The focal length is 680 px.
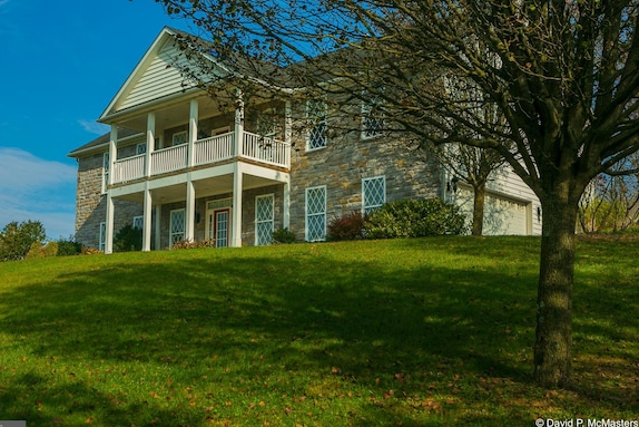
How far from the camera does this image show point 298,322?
33.7ft

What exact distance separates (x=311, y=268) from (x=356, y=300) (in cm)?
327

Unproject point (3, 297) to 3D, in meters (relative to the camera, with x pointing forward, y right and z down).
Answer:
(14.04, -6.60, 1.75)

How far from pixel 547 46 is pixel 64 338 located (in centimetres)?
767

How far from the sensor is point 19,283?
15656 millimetres

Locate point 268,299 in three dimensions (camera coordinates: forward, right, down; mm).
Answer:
(11957, -896, 1514)

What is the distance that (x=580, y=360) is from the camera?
8114 mm

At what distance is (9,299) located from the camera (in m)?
13.7

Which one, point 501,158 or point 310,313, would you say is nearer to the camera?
point 310,313

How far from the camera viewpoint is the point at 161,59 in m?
26.0

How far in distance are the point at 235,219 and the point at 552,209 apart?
1576 centimetres

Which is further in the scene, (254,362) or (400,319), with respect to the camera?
(400,319)

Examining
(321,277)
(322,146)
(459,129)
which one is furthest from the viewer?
(322,146)

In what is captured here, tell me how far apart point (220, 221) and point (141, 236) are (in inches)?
159

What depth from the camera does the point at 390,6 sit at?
7164 mm

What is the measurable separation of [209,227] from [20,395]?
62.4 ft

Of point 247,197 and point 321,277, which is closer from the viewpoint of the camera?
point 321,277

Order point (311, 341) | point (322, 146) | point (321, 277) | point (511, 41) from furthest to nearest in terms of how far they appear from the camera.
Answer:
point (322, 146) → point (321, 277) → point (311, 341) → point (511, 41)

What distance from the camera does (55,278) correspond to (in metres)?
16.0

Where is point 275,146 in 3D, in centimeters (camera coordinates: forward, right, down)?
(2349, -153, -232)

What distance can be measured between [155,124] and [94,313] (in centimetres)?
1762

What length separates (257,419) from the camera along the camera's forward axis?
6677 mm

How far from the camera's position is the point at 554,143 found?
7186 millimetres
